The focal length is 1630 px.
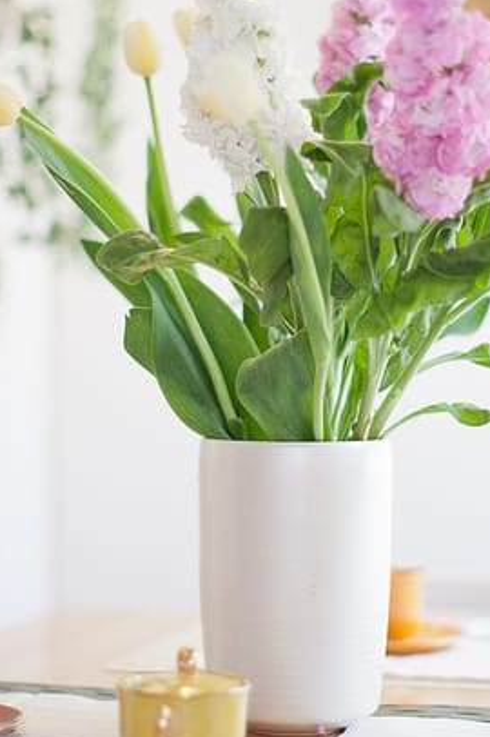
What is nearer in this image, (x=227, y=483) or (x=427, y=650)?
(x=227, y=483)

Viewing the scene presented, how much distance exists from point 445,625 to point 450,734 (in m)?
0.49

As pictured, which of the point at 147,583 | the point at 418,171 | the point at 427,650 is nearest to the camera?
the point at 418,171

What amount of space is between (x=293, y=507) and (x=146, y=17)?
6.35ft

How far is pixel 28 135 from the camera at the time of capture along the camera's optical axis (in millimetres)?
1142

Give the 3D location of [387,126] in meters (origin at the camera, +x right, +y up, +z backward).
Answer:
(0.09, 0.15, -0.98)

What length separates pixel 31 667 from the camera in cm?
137

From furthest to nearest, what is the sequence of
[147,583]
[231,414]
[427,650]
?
[147,583] → [427,650] → [231,414]

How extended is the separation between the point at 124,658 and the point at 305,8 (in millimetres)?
1604

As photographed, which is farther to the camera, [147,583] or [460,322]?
[147,583]

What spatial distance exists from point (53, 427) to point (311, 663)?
1.87 meters

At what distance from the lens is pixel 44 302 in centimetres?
288

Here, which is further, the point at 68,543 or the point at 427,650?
the point at 68,543

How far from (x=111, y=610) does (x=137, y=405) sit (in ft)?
3.81

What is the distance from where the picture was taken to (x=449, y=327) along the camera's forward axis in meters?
1.18

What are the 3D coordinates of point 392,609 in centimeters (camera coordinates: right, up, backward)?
(14, -22, -150)

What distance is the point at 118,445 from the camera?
2891 mm

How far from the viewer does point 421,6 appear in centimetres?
92

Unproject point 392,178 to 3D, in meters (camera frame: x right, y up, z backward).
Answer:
(0.09, 0.12, -0.99)

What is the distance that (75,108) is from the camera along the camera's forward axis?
2.86 m

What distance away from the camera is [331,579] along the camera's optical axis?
1.09 metres

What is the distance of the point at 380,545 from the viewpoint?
1114mm

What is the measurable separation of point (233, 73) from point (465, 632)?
79 cm
